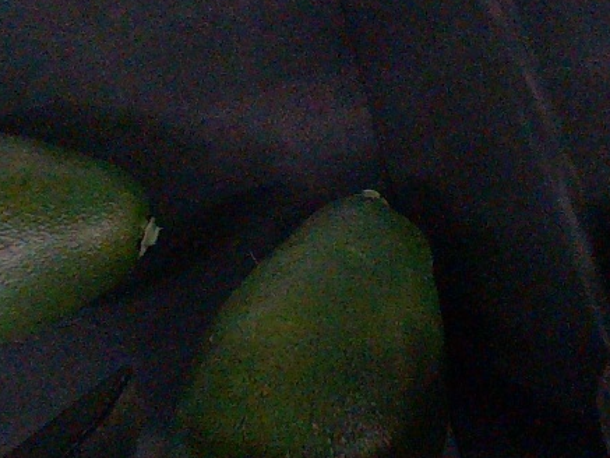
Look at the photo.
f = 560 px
As for the spot at pixel (56, 211) and the spot at pixel (377, 383), the farther away is the spot at pixel (56, 211).
As for the spot at pixel (24, 253) and the spot at pixel (103, 391), the farther away is the spot at pixel (24, 253).
Relative to the camera, the spot at pixel (342, 306) sits at a depth of 10.5 cm.
In camera coordinates, the spot at pixel (378, 367) has a depth of 9.9 cm.
Seen from the camera, the spot at pixel (338, 303) lies at a depth of 10.5 cm.
